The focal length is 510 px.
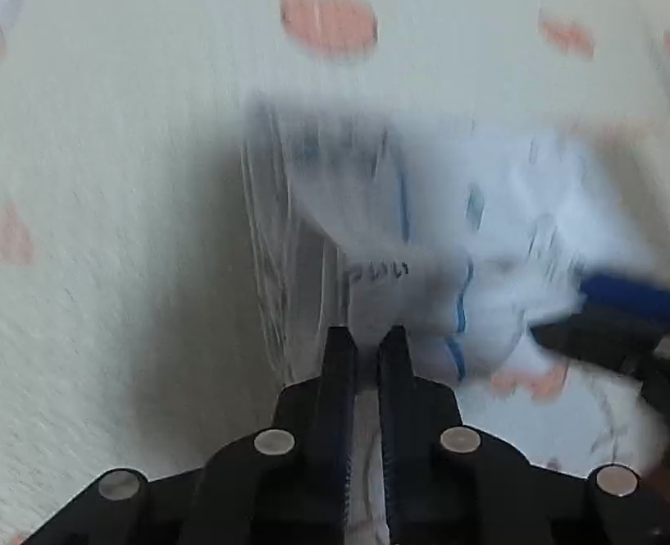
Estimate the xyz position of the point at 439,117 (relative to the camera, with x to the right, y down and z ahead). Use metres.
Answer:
(0.052, -0.076, 0.239)

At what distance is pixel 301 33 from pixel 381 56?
4.4cm

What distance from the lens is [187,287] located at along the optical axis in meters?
0.179

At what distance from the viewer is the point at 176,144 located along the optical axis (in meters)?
0.196

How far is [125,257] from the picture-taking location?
17.6cm

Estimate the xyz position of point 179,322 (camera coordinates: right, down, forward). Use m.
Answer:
(-0.055, 0.018, 0.174)

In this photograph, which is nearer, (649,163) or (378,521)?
(378,521)

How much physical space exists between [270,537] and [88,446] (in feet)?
0.350

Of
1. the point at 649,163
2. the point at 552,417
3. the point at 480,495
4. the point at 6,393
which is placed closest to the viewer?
the point at 480,495

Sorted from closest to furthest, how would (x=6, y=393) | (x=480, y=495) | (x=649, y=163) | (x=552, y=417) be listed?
(x=480, y=495)
(x=6, y=393)
(x=552, y=417)
(x=649, y=163)

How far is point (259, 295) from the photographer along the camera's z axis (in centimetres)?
18.5

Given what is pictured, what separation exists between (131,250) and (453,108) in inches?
6.67

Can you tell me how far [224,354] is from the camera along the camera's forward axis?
17.5 centimetres

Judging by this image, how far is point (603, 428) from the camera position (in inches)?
7.93

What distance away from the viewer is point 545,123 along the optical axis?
262 mm

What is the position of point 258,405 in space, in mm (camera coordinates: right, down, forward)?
(-27, 47, 172)

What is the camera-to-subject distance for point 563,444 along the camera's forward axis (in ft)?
0.635

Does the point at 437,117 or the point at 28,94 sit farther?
the point at 437,117

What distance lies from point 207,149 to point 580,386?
191mm

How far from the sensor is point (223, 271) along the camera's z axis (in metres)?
0.185

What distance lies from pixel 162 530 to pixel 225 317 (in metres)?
0.109

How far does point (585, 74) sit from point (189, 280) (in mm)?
285

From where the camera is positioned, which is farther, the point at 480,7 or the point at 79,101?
the point at 480,7
